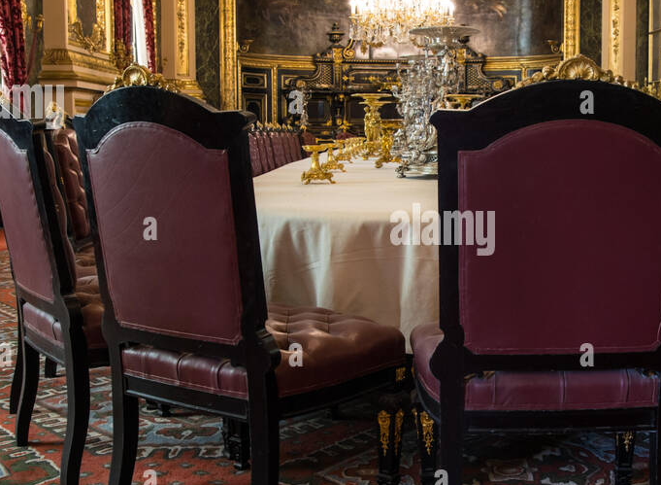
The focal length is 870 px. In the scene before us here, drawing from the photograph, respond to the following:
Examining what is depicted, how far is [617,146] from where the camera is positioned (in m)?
1.59

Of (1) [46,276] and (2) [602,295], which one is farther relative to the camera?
(1) [46,276]

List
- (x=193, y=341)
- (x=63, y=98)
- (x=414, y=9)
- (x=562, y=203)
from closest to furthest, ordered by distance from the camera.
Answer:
(x=562, y=203) → (x=193, y=341) → (x=63, y=98) → (x=414, y=9)

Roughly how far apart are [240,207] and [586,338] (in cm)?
75

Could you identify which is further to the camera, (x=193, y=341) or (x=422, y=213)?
(x=422, y=213)

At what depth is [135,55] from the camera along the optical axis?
11.3m

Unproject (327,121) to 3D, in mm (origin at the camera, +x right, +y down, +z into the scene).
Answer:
(-25, -1973, 14394)

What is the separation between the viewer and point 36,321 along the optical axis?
8.45 feet

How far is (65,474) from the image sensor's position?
236 centimetres

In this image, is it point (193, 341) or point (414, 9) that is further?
point (414, 9)

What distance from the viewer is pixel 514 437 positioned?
2.65 metres

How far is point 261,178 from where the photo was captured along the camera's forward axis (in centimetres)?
376

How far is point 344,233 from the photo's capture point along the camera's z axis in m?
2.37

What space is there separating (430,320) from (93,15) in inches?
295

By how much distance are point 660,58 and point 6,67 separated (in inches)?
320

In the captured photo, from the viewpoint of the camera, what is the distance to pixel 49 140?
93.0 inches

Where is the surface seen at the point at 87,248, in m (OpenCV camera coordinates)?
(-0.94, 0.03, 3.55)

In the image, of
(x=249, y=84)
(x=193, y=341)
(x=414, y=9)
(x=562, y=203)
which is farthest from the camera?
(x=249, y=84)

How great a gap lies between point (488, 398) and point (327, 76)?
13.0 meters

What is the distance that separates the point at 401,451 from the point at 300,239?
67 cm

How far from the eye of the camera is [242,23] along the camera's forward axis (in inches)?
554

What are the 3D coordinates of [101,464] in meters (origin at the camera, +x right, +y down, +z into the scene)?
(-0.65, 0.64, 2.59)

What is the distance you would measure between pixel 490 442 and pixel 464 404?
96 cm
